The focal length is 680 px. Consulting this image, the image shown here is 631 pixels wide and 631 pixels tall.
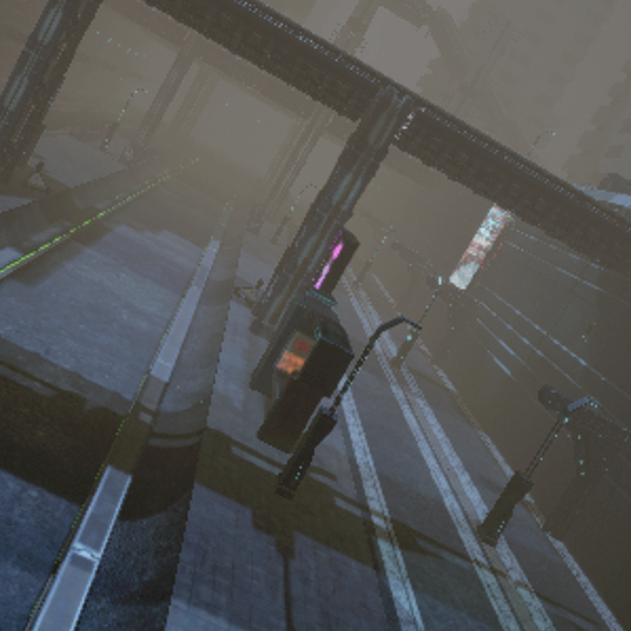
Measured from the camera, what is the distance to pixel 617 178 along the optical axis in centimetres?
4190

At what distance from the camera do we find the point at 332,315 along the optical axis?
23.9 m

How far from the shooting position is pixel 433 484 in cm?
2527

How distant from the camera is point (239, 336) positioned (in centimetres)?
2832

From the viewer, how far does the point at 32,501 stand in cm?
1496

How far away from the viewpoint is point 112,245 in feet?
112

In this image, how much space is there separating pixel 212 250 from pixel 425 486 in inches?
875

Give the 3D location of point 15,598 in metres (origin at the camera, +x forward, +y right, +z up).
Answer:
(12.65, -5.28, -4.83)

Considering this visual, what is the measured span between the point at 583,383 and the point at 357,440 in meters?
11.2

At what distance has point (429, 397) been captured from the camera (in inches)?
1416

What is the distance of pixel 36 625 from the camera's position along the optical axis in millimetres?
11450

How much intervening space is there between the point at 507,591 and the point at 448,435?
36.8 ft

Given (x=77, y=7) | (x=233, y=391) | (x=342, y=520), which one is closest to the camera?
(x=342, y=520)

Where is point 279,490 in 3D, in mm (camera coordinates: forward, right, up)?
(18388, -955, -4371)

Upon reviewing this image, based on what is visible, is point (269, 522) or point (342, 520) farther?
point (342, 520)

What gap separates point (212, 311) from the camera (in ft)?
105

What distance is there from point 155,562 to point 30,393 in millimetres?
6528

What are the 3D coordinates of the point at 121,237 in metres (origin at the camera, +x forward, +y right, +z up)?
(36.25, -10.57, 4.44)

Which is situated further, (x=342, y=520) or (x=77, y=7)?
(x=77, y=7)

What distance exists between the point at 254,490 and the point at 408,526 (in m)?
5.54

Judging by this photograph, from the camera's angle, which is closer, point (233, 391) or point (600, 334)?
point (233, 391)

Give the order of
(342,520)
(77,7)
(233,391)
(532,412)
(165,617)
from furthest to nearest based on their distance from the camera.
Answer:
1. (532,412)
2. (77,7)
3. (233,391)
4. (342,520)
5. (165,617)

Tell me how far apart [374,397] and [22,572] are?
1938cm
